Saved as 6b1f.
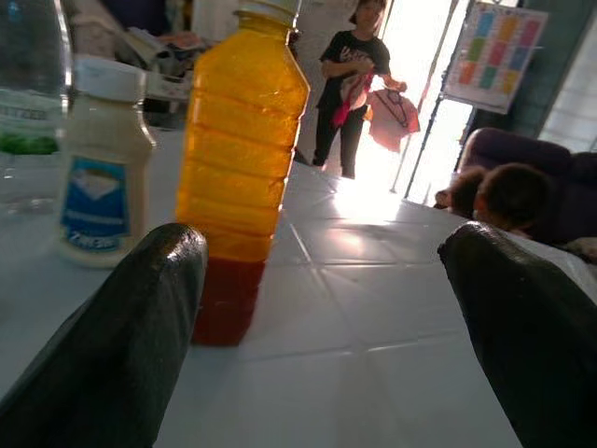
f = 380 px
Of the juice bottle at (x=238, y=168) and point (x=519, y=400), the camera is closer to point (x=519, y=400).
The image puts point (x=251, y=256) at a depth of 21.1 centimetres.
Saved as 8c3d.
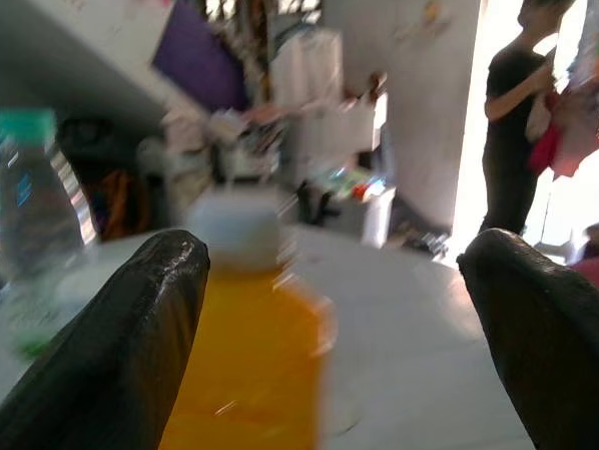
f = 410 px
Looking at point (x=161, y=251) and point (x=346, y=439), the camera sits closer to point (x=161, y=251).
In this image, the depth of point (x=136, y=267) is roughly 7.6 centimetres.
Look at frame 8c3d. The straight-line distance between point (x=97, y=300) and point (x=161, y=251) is 1.7 centimetres.
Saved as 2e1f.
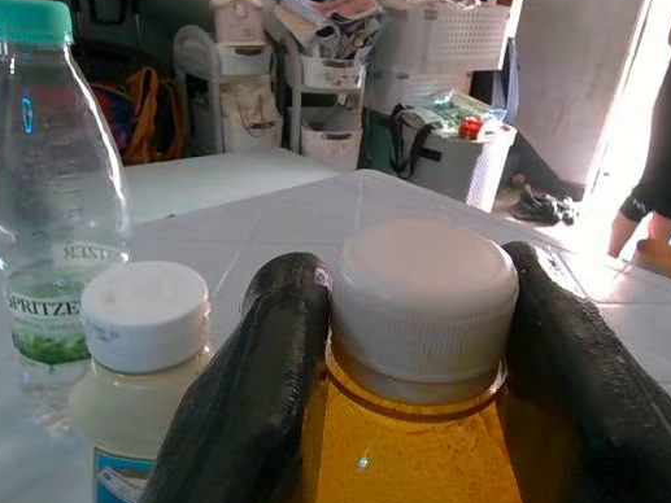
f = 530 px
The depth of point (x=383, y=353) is 7.4 centimetres.
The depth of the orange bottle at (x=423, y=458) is 7.9 centimetres.
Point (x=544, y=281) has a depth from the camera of 8.0 centimetres.
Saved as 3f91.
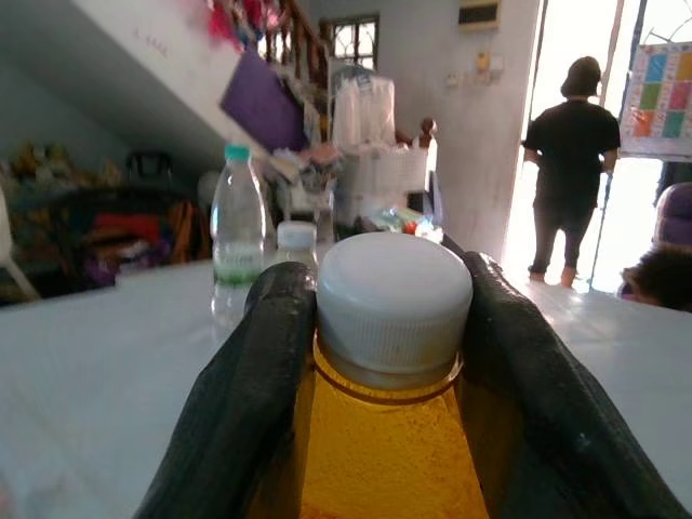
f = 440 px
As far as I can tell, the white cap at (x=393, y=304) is 6.9 centimetres from the camera.
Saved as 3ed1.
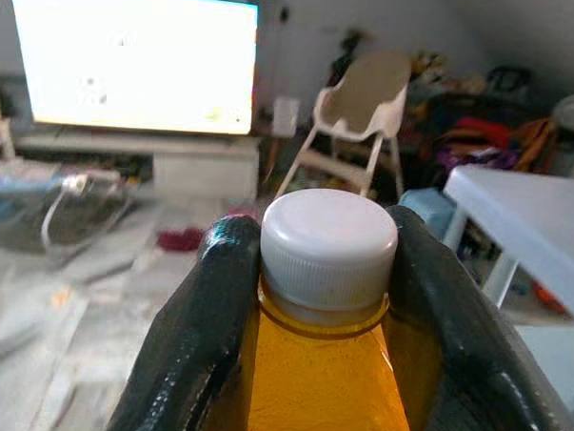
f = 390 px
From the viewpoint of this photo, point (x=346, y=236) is 7.3 centimetres away.
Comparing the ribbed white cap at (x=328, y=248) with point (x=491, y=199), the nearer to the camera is the ribbed white cap at (x=328, y=248).
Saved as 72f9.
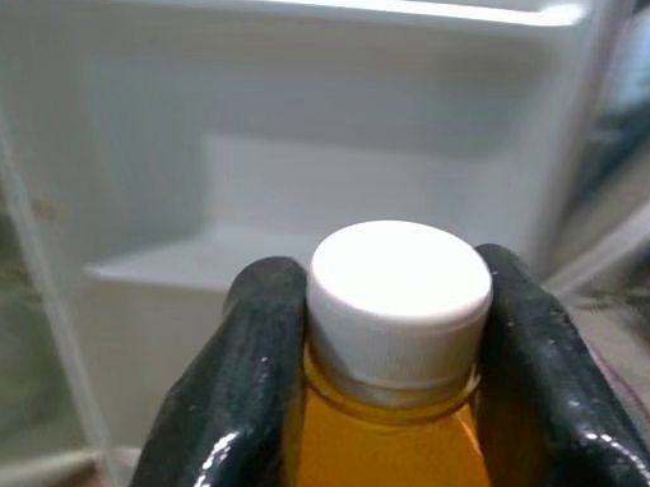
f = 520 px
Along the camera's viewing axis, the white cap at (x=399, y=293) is 7.2 centimetres out.
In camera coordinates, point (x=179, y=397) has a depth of 6.2 centimetres.
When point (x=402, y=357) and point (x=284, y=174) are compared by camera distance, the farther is point (x=284, y=174).
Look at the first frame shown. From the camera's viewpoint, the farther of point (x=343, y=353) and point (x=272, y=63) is point (x=343, y=353).
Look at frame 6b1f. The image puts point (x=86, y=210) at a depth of 25.0 centimetres.
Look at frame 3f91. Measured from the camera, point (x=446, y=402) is 7.8 centimetres away.
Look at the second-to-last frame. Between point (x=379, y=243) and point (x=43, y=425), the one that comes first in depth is point (x=379, y=243).
